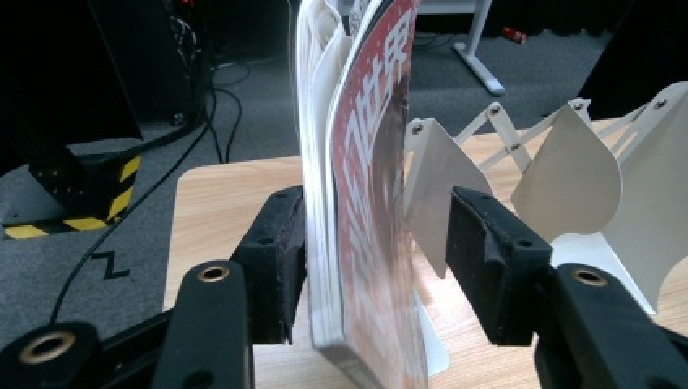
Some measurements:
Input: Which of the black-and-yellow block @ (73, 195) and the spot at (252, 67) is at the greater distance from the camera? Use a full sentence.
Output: Between the black-and-yellow block @ (73, 195) and the spot at (252, 67), the more distant from the lens is the spot at (252, 67).
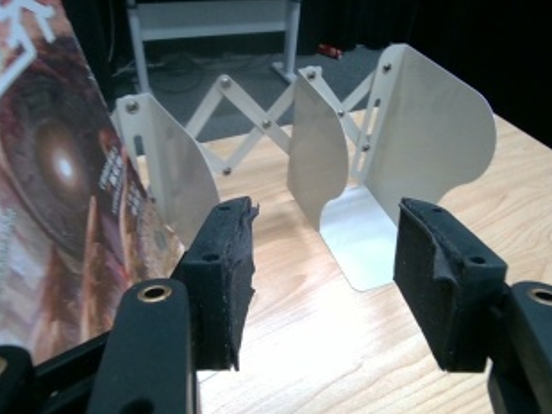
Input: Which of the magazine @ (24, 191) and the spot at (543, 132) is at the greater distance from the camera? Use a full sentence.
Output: Between the magazine @ (24, 191) and the spot at (543, 132), the more distant from the lens is the spot at (543, 132).
